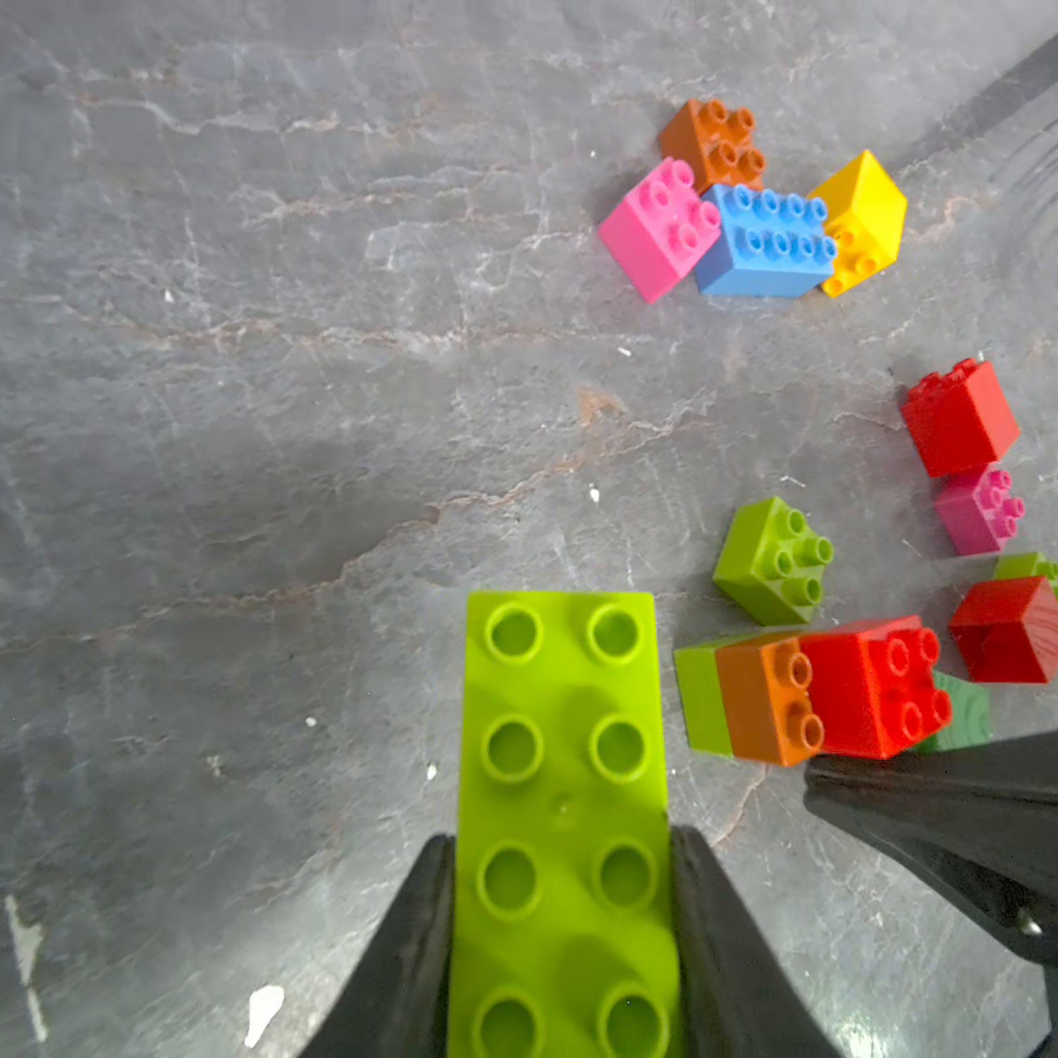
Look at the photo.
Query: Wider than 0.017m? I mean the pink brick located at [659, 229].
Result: Yes.
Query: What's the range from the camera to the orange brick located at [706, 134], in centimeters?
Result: The orange brick located at [706, 134] sits about 22.7cm away.
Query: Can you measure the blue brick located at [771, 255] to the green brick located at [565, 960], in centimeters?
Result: They're about 23.2cm apart.
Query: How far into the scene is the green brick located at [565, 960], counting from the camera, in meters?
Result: The depth is 0.079m.
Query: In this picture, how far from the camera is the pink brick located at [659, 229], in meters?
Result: About 0.204m.
